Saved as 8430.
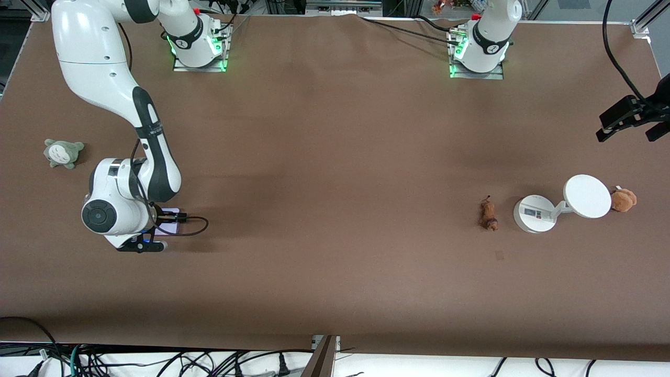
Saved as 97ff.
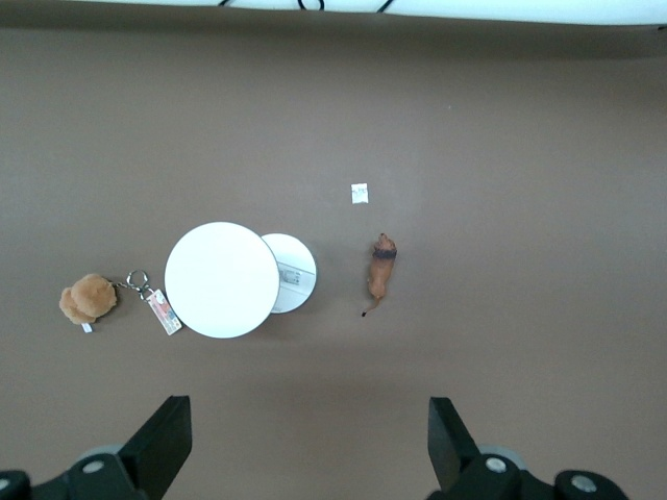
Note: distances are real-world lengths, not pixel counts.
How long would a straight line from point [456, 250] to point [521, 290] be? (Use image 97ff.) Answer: The distance is about 4.7 inches.
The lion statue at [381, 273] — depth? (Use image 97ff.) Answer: I'd estimate 22.6 inches.
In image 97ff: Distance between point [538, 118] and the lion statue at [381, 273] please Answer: Straight line: 13.7 inches.
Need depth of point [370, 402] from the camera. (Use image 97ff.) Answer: Depth: 24.8 inches.
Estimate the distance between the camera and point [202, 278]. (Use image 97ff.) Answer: About 15.9 inches.
